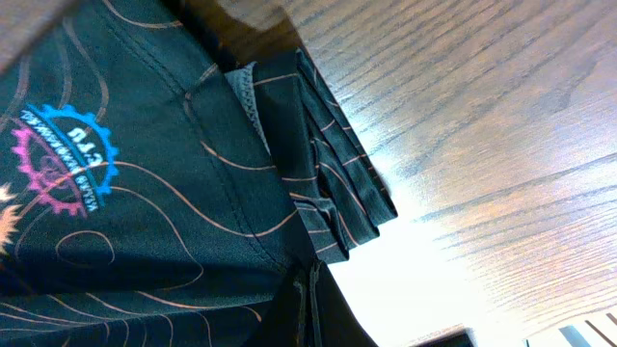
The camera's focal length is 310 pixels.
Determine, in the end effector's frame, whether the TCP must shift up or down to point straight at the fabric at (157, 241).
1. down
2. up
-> 1
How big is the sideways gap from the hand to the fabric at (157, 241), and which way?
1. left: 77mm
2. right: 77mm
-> 1
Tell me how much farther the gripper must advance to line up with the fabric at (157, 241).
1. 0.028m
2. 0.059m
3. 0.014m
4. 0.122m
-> 2
